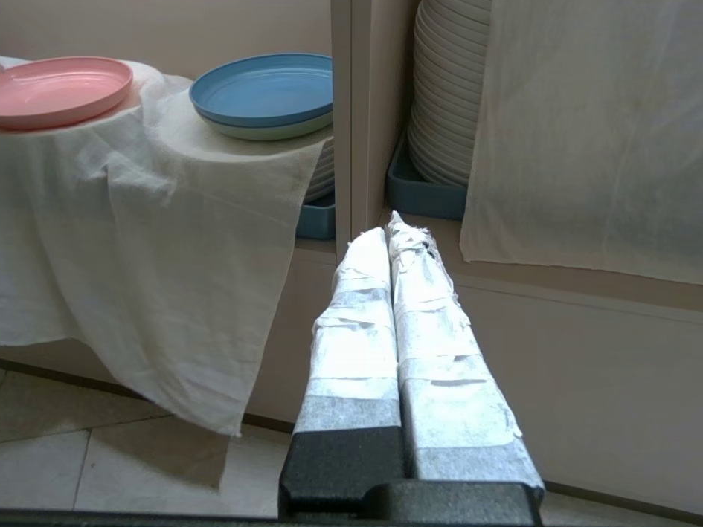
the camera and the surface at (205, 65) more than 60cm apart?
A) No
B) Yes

B) Yes

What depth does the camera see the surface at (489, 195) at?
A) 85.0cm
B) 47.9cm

B) 47.9cm

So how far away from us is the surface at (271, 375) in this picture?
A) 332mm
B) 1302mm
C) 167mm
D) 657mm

D) 657mm

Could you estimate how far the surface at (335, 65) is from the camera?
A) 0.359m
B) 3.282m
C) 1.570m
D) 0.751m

A) 0.359m

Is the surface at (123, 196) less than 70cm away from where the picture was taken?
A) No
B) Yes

B) Yes

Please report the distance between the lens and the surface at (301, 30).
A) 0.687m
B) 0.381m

A) 0.687m

